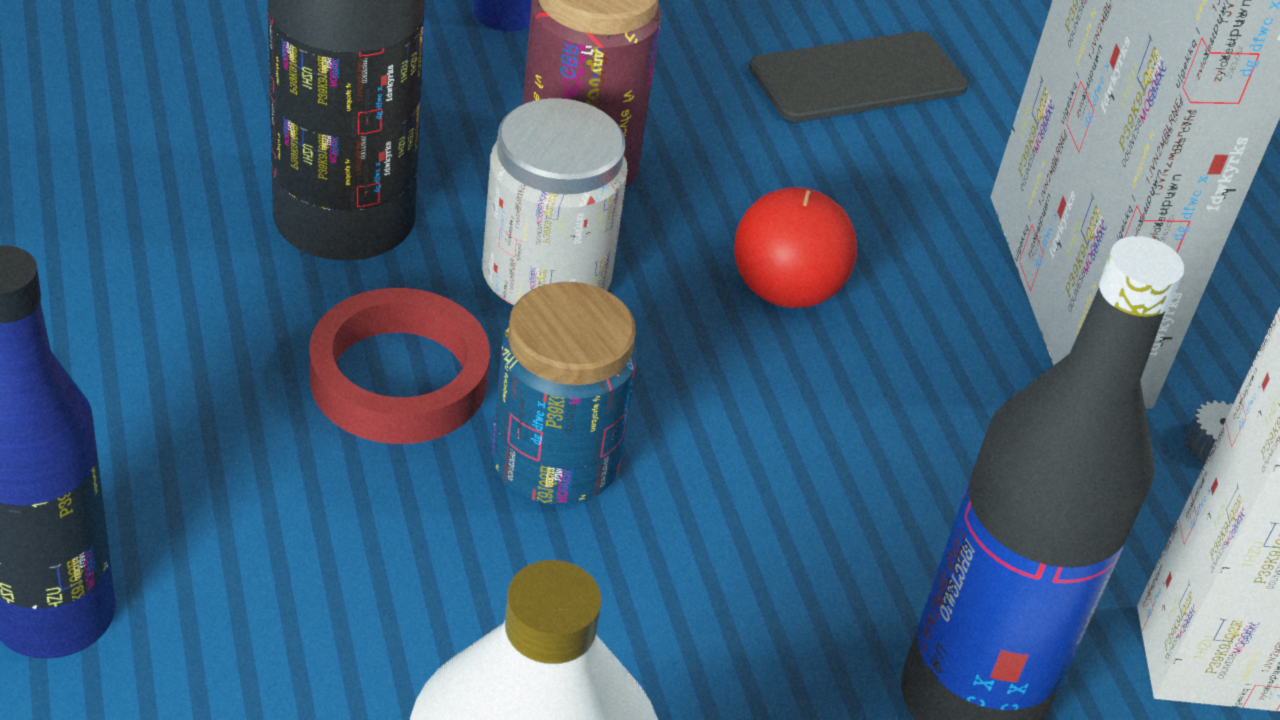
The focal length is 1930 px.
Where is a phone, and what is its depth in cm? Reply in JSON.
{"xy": [857, 76], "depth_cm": 135.6}
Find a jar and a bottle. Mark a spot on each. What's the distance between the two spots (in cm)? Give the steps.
Jar: at (553, 198), depth ≈ 109.4 cm
Bottle: at (1046, 511), depth ≈ 84.3 cm
Difference in the image plane ≈ 27.6 cm
Depth difference = 109.4 - 84.3 = 25.1 cm
Total distance = √(difference in the image plane² + depth difference²) = √(27.6² + 25.1²) = 37.3 cm
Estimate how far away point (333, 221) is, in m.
1.151
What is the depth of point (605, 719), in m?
0.639
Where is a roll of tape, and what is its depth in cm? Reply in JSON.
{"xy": [398, 411], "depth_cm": 105.8}
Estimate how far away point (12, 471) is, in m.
0.850
